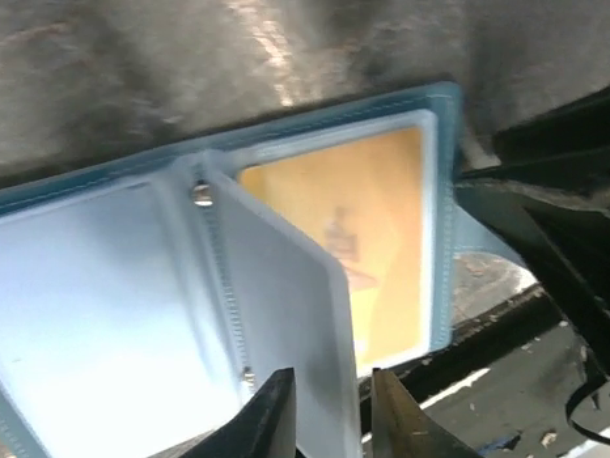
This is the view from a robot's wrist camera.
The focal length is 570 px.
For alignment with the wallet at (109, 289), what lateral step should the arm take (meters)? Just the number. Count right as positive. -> -0.060
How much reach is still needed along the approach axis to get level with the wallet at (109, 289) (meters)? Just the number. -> 0.021
